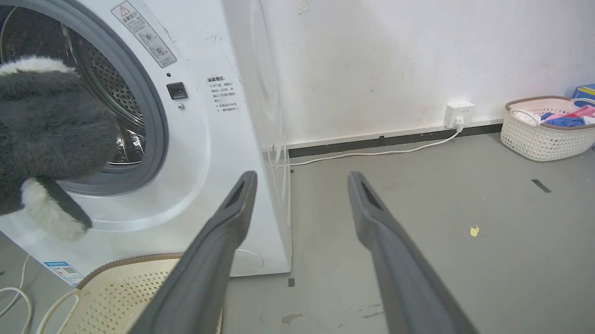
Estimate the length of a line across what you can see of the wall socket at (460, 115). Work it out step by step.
Real size ≈ 11.0 cm
Opposite edges: (445, 115), (474, 115)
Size in pixels = 474 - 445 = 29 px
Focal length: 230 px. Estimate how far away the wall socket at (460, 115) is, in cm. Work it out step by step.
Depth = focal length × real size / size in pixels = 230 × 11.0 / 29 = 87.2 cm
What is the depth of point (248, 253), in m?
0.497
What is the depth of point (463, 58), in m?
0.782
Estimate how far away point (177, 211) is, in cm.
42.2
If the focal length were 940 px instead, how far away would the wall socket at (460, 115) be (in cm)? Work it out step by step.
Depth = focal length × real size / size in pixels = 940 × 11.0 / 29 = 356.6 cm
